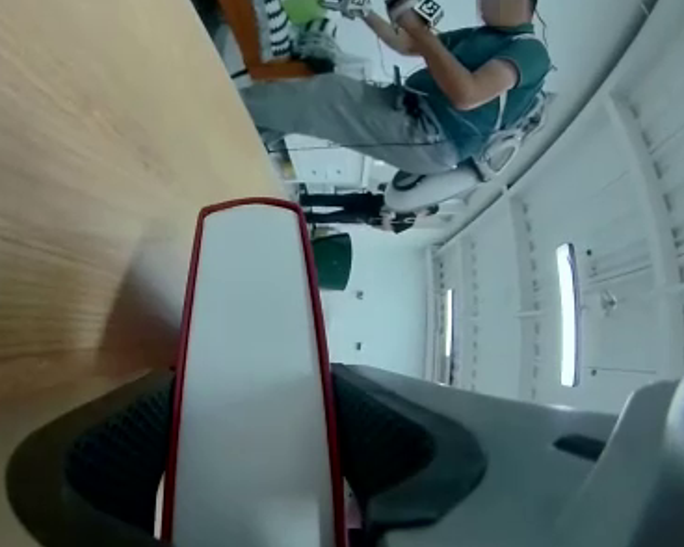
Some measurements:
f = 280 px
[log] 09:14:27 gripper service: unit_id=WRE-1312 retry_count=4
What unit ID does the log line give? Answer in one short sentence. The unit ID in the log line is WRE-1312.
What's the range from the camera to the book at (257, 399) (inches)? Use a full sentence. The distance between the lens and the book at (257, 399) is 3.5 in.
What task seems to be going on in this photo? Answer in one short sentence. A gripper seems to be holding or picking up a white object with red edges at a wooden surface.
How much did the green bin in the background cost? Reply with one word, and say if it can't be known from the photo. Unknown
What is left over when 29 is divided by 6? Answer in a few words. A remainder of 5
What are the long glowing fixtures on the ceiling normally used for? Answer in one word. Lighting
